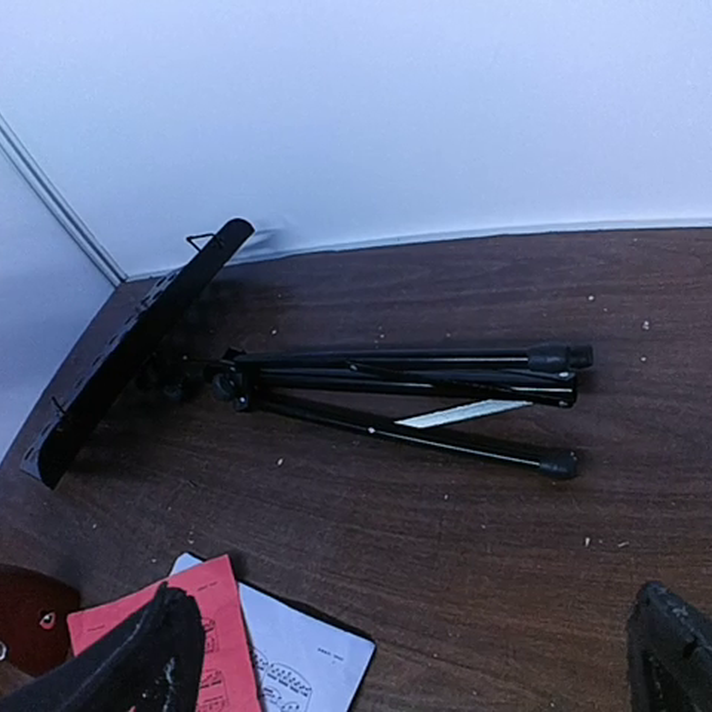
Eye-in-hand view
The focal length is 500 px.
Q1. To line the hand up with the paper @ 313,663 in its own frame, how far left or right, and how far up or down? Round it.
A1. Shift 6 cm left and 22 cm down.

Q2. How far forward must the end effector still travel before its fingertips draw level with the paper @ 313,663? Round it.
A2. Roughly 12 cm ahead of the tips.

